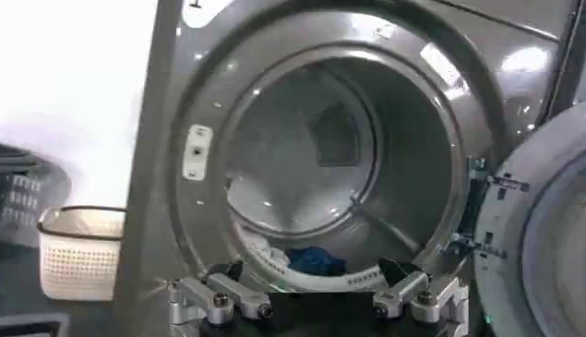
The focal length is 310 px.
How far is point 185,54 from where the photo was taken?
0.626 feet

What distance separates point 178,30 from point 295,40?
7.5 centimetres

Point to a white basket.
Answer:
[77, 248]

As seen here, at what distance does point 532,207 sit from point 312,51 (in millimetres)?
176

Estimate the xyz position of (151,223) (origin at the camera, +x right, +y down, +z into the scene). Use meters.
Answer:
(-0.093, 0.036, 0.200)

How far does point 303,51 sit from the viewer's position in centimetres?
20.6

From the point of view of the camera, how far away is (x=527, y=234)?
19.7 centimetres

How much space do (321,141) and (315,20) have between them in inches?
3.52

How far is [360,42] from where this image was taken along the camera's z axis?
21.1 centimetres

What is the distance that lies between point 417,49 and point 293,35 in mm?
90

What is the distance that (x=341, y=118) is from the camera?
247 millimetres

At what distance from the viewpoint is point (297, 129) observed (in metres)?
0.246

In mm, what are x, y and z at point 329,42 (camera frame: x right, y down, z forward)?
(25, -86, 208)

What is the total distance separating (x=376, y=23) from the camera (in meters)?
0.212

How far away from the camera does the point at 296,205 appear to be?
0.253m
